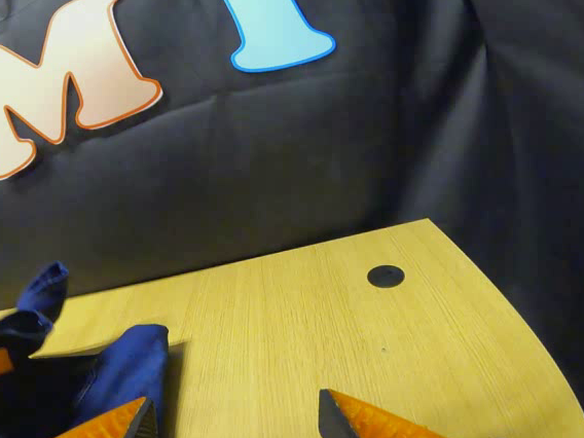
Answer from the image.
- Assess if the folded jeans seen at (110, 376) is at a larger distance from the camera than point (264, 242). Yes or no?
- No
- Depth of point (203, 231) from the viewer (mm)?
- Roughly 604 millimetres
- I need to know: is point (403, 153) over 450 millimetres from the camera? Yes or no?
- Yes
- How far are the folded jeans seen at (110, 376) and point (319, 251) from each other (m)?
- Roughly 0.436 metres
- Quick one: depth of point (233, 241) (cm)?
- Roughly 62.3 centimetres
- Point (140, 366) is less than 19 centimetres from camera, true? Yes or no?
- No
